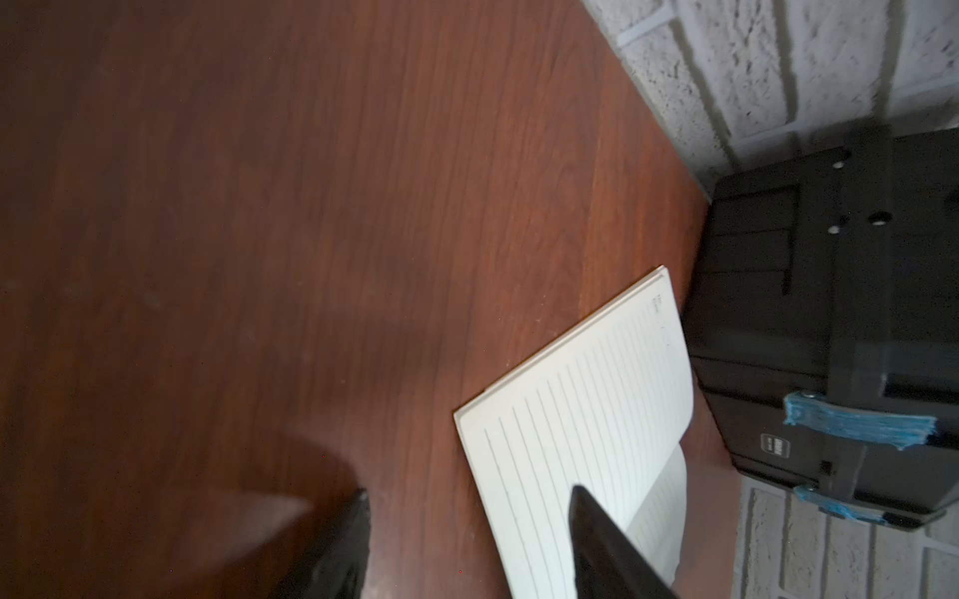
side shift to align with the black toolbox at pixel (830,336)	Right 22.9 cm
required lateral move for the notebook at pixel (586,415)	Right
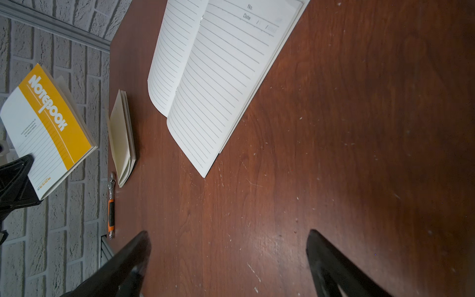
side shift to align with the closed yellow-and-white notebook at pixel (49,125)	Left 32.9 cm
